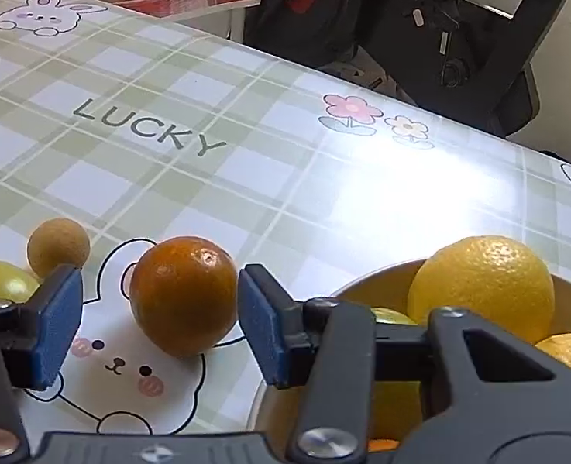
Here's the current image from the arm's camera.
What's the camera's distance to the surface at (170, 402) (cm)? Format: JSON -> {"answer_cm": 20.3}
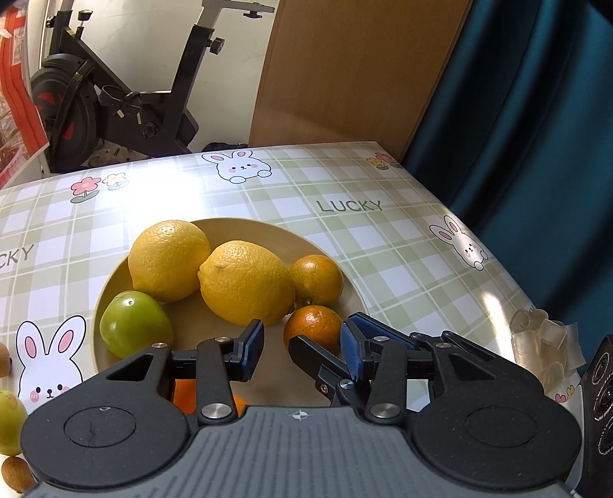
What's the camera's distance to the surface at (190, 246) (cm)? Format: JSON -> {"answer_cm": 17.9}
